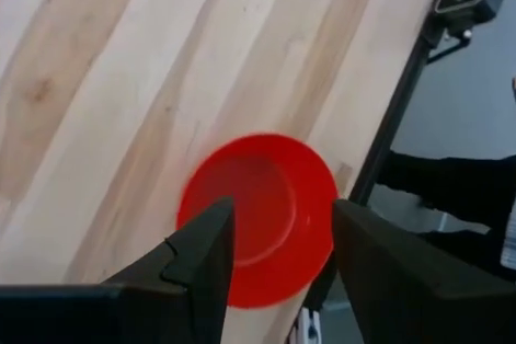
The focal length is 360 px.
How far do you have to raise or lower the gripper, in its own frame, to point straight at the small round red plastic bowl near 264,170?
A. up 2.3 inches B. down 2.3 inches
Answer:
B. down 2.3 inches
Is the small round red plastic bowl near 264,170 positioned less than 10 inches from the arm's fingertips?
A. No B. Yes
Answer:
B. Yes
